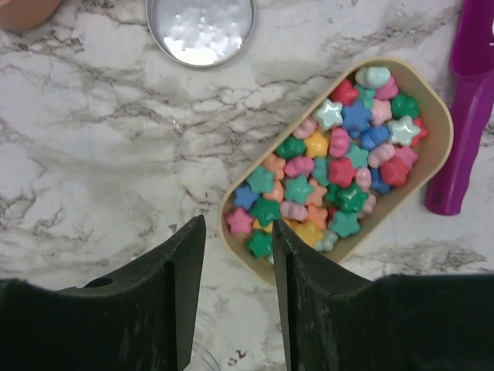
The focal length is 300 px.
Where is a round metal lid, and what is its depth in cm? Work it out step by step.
Position in the image: (201, 32)
Opposite edges: (151, 33), (249, 33)
Size in the image = 249 - 151 = 98 px
True size ~ 8.0 cm
Depth = focal length * true size / size in the image = 300 * 8.0 / 98 = 24.5 cm
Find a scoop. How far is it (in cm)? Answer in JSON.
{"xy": [472, 53], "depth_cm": 23.6}
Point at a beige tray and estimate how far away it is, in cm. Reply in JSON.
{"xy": [433, 150], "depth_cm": 23.7}
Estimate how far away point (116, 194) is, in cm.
26.0
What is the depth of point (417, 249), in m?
0.280
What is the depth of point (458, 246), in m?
0.281
